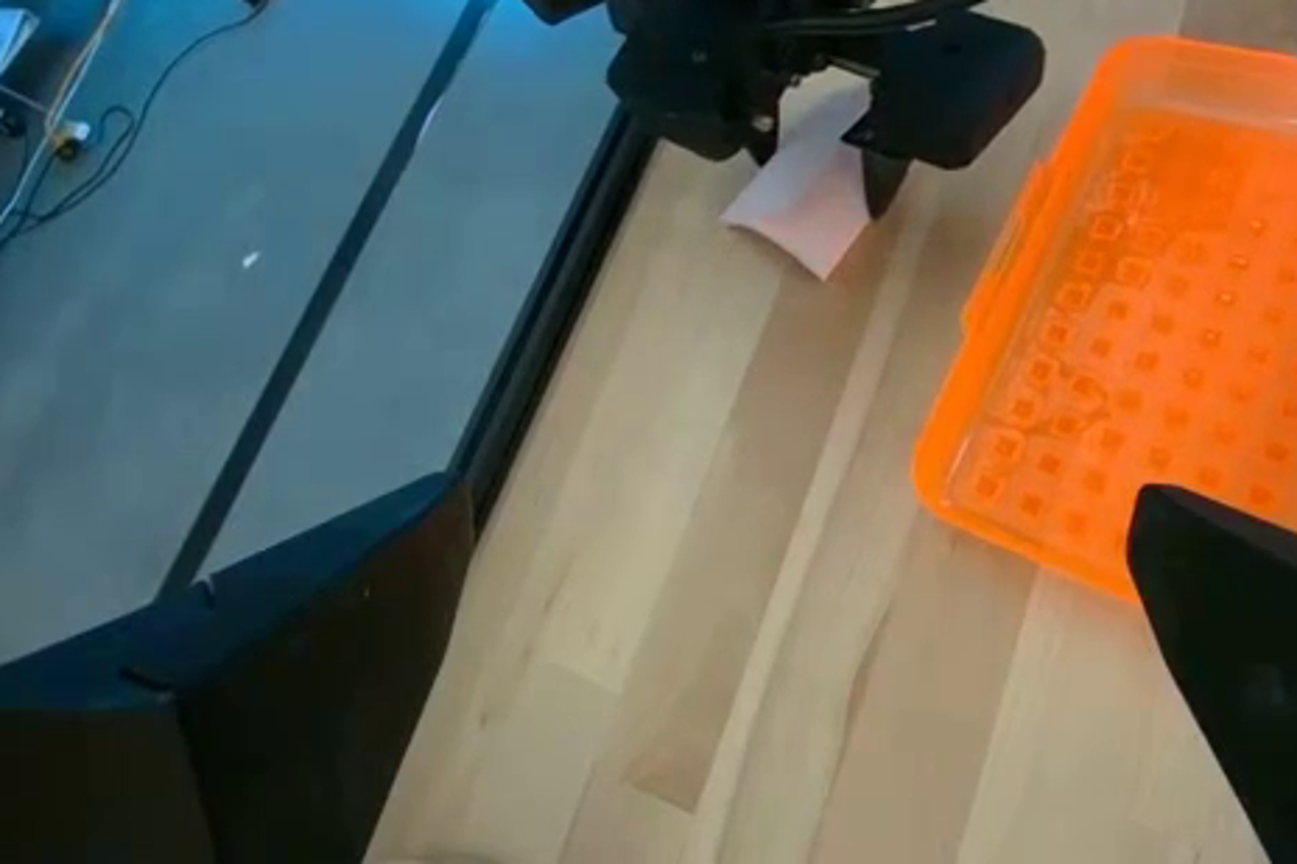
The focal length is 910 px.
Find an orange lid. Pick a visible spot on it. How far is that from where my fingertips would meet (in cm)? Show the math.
Where the fingertips would meet: pixel (804, 528), depth ≈ 11.0 cm
Orange lid: pixel (1206, 300), depth ≈ 34.5 cm
Ahead = object depth - fingertip depth = 34.5 - 11.0 = 23.5 cm
Right of the fingertips ≈ 17.6 cm
Down from the fingertips ≈ -4.6 cm
Straight-line distance = sqrt(ahead^2 + right^2 + down^2) = sqrt(23.5^2 + 17.6^2 + (-4.6)^2) = 29.7 cm
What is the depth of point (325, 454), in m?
1.469
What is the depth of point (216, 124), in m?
1.943
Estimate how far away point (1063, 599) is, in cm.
32.4
